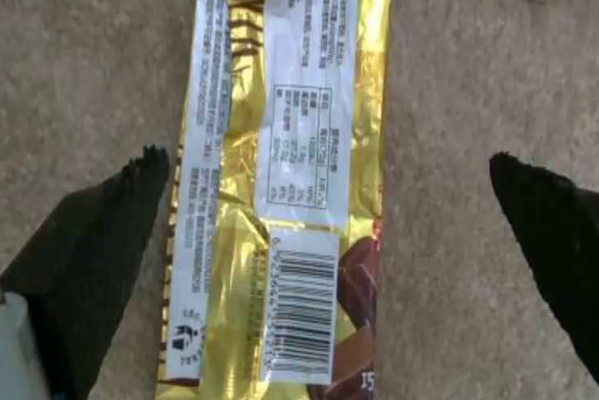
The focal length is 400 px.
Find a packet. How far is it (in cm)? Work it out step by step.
Location: (289, 322)
Endpoints: (224, 138), (381, 147)
Size in pixels = sqrt((381 - 224)^2 + (147 - 138)^2) = 157 px
Physical size ≈ 5.6 cm
Distance from the camera = focal length * physical size / size in pixels = 400 * 5.6 / 157 = 14.3 cm
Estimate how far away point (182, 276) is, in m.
0.14
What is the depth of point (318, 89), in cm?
14.5
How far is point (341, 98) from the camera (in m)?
0.14
